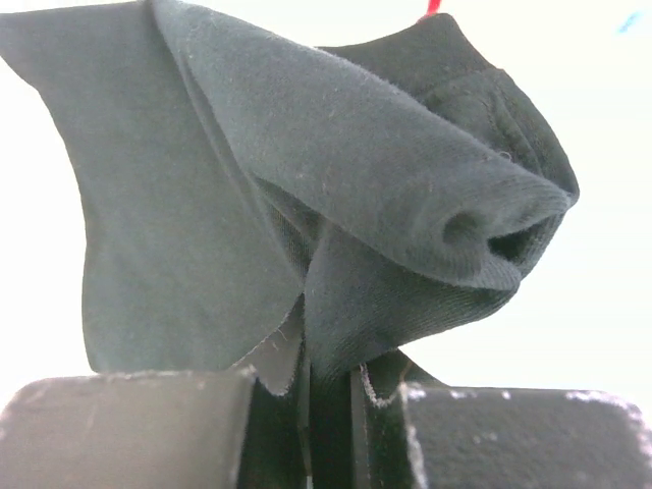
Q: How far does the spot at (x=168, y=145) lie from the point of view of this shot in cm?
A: 19.1 cm.
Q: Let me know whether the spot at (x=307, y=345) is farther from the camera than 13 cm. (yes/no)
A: No.
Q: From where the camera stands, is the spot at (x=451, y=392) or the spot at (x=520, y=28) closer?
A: The spot at (x=451, y=392).
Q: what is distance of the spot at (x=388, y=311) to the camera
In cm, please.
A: 9.3 cm.
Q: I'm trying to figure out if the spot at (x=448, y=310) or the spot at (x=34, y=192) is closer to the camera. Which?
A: The spot at (x=448, y=310).
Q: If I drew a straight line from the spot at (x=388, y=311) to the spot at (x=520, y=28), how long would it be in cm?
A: 21.8 cm.
